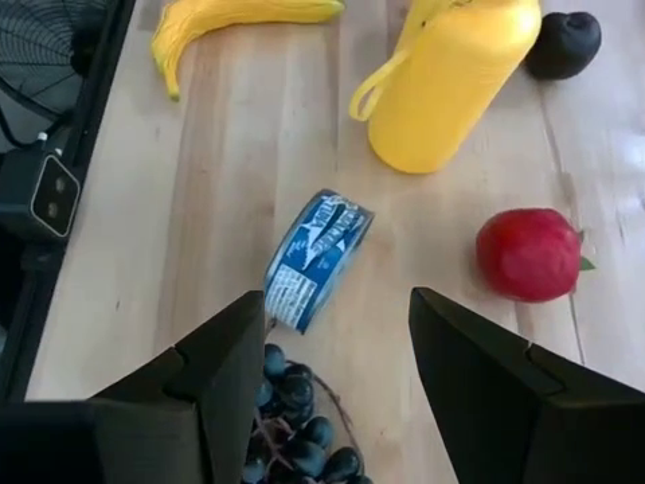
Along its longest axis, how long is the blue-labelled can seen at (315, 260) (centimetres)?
Approx. 7.7cm.
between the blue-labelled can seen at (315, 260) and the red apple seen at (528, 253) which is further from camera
The red apple.
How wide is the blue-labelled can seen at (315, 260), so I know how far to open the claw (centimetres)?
Approx. 3.5cm.
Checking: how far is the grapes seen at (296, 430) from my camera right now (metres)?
Approx. 0.246m.
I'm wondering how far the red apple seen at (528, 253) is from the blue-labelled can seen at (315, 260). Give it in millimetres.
Approx. 139mm.
